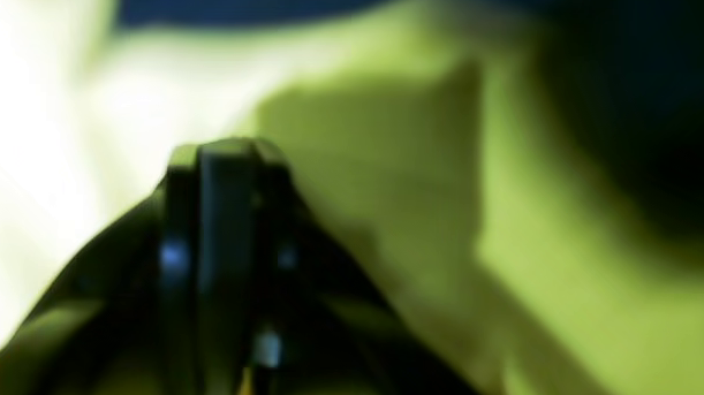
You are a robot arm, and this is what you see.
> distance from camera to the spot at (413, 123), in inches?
Its depth is about 4.4 in.
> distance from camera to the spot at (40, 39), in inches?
Its depth is about 4.3 in.
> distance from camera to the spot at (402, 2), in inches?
Its depth is about 4.3 in.
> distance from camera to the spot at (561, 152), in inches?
Its depth is about 4.4 in.
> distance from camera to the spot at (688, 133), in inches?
Its depth is about 4.4 in.
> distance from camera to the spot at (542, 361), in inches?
Its depth is about 4.6 in.
